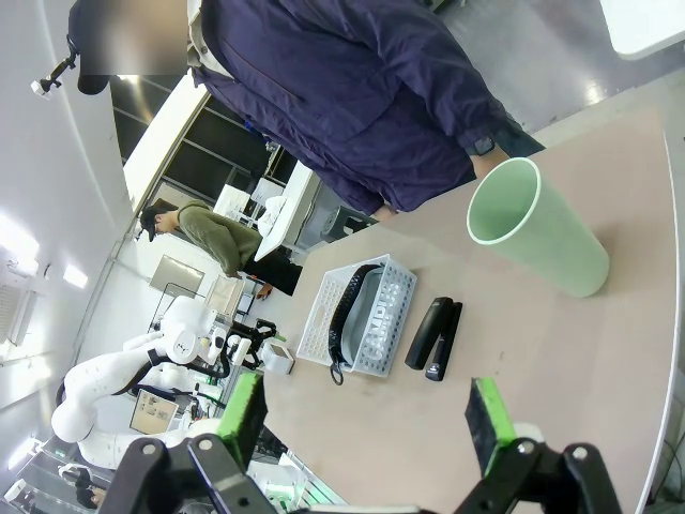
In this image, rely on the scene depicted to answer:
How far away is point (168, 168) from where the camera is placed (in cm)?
608.5

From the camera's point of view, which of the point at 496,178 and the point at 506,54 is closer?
the point at 496,178

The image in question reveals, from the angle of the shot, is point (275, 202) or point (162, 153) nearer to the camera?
point (275, 202)

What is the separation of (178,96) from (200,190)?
179.6 centimetres

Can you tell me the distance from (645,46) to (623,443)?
1.716ft

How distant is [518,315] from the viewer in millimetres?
446

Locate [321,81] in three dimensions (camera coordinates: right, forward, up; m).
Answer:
(-0.039, 0.640, 0.329)

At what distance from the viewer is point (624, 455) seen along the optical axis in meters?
0.248

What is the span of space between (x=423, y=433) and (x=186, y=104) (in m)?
7.000

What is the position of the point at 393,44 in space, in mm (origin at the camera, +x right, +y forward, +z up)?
(80, 548, 354)

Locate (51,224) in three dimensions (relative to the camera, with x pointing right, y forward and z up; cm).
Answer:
(-262.5, 277.4, 36.9)

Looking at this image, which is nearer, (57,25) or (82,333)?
(57,25)

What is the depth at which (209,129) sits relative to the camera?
6.205 m

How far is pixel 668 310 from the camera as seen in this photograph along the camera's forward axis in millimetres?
267

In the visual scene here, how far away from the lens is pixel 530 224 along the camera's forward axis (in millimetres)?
289

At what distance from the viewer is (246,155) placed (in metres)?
6.364

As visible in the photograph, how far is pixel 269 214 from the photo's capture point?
2.324m

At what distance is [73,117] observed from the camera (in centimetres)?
241.4

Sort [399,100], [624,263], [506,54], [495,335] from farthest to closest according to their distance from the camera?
[506,54] > [399,100] > [495,335] > [624,263]

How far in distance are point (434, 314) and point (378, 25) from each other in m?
0.455

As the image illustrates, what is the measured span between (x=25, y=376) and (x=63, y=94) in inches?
107.96

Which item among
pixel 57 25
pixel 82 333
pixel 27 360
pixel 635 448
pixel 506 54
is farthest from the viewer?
pixel 82 333

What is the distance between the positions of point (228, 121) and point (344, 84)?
6362 mm
